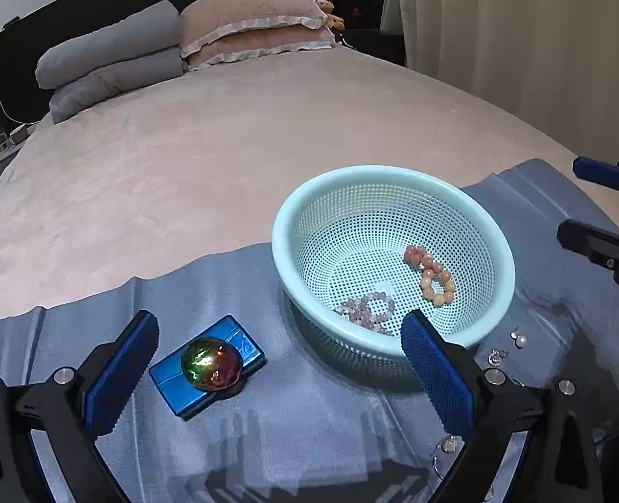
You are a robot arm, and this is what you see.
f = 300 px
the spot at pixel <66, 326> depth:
25 centimeters.
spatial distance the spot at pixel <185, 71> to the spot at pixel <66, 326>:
112 centimeters.
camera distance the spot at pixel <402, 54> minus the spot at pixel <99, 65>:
66 centimeters.
